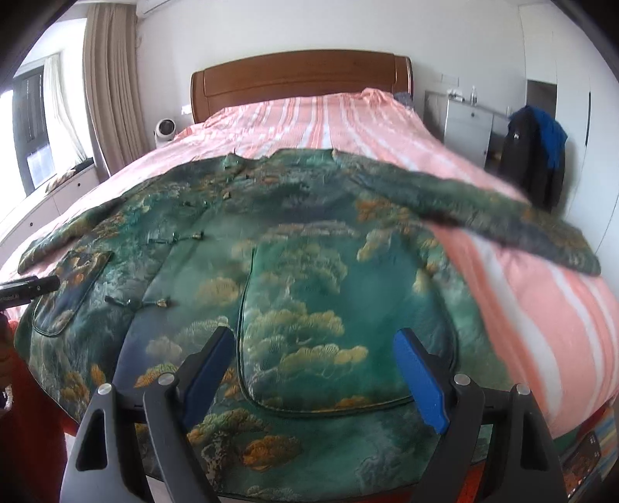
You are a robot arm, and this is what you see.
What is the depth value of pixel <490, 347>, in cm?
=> 12.2 centimetres.
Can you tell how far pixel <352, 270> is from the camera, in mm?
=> 181 millimetres.
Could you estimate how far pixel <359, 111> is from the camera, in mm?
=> 1350 millimetres.
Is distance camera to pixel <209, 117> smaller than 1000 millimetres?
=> No.
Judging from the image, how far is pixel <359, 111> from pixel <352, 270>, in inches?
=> 62.4 inches.
